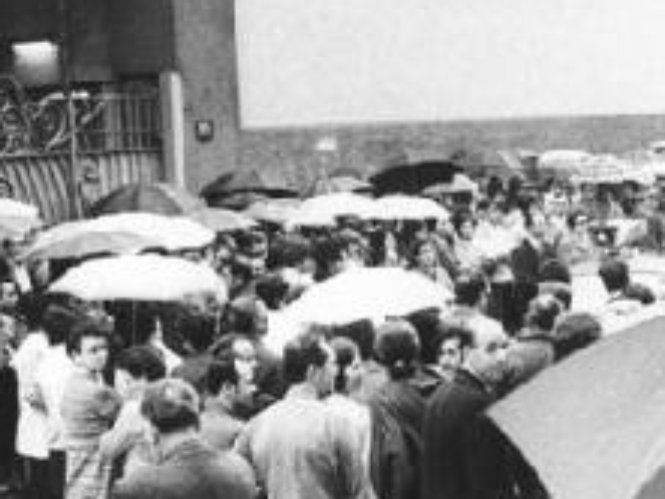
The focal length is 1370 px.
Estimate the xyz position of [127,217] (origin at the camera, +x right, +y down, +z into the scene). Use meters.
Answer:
(-1.70, -0.28, 11.69)

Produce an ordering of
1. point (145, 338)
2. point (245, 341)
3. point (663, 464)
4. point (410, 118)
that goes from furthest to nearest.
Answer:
point (410, 118) → point (145, 338) → point (245, 341) → point (663, 464)

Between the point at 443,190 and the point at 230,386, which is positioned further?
the point at 443,190

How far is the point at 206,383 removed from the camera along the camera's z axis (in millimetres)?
7025

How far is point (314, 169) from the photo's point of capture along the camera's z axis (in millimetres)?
20855

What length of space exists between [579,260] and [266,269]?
353 inches

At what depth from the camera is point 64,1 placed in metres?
18.8

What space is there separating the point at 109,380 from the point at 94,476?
0.59 m

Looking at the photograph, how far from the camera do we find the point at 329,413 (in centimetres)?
582

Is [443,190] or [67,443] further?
[443,190]

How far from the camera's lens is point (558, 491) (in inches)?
124

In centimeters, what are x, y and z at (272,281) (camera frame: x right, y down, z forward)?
(-44, 23, 1028)

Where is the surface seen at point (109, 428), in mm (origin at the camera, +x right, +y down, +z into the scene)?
(-1125, 903, 7223)

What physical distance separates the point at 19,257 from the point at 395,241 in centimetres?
480

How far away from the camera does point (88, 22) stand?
19434 mm

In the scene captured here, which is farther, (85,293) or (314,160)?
(314,160)

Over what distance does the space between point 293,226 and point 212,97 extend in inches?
187

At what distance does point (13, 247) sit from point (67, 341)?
5.79m

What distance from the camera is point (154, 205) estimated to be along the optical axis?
13.2 m

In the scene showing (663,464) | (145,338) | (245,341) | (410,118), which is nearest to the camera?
(663,464)

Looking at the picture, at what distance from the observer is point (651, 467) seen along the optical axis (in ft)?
9.57

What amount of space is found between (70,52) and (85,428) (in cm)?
1271

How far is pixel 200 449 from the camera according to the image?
17.2 feet
